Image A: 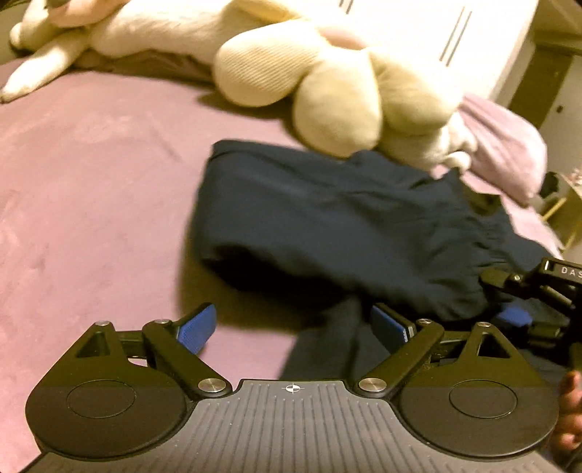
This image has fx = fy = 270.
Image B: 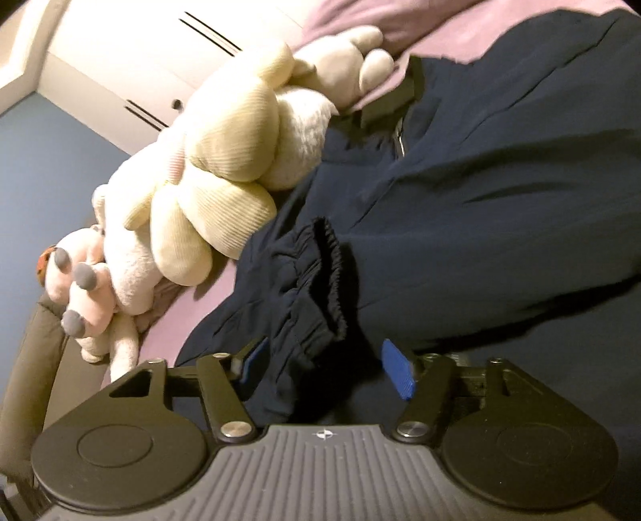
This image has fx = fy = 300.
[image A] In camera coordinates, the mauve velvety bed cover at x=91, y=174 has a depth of 23.9 centimeters.
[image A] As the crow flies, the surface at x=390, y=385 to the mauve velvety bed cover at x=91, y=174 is 32.9 centimeters.
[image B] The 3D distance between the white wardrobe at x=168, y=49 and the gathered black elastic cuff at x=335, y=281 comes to 216.5 centimeters.
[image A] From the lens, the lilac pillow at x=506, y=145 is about 56.9 centimeters away.
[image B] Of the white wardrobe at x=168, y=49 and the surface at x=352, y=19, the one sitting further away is the white wardrobe at x=168, y=49.
